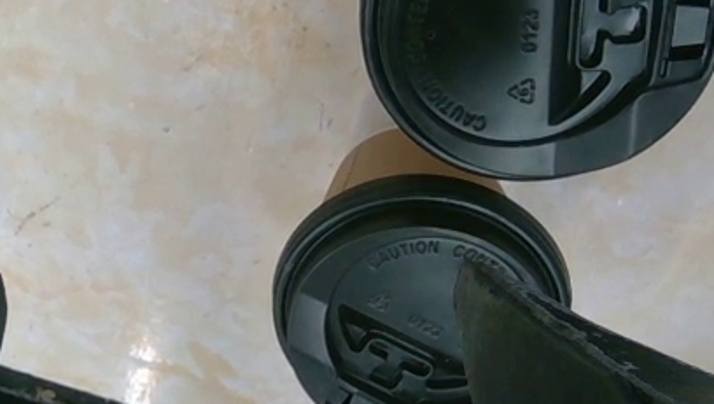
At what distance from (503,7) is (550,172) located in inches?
1.78

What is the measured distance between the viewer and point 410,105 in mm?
204

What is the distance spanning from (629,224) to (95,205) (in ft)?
0.74

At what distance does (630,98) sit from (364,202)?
2.91 inches

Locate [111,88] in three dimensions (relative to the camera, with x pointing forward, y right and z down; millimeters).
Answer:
(304, -103, -47)

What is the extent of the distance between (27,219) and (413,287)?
20.2 centimetres

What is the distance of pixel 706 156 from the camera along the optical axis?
310mm

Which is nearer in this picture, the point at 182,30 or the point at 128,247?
the point at 182,30

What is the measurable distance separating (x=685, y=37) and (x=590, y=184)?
13.5cm

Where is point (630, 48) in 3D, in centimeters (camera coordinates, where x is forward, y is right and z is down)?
(18.9, 6.4, -3.7)

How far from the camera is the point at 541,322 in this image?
11.5 cm

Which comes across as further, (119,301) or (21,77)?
(119,301)

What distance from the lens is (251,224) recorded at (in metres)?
0.33

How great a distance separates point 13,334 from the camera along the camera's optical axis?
36.5 cm

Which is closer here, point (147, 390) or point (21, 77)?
point (21, 77)

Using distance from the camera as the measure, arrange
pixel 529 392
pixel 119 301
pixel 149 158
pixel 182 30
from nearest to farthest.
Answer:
pixel 529 392 → pixel 182 30 → pixel 149 158 → pixel 119 301

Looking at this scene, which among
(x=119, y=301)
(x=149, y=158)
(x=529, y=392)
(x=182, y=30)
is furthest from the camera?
(x=119, y=301)

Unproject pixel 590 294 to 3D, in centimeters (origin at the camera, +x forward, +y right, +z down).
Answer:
(34.0, 9.7, 3.9)

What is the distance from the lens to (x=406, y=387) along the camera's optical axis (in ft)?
0.79

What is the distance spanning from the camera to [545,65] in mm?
194

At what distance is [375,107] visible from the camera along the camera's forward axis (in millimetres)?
305

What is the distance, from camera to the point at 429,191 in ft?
0.72

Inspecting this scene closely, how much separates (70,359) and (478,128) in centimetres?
26.2
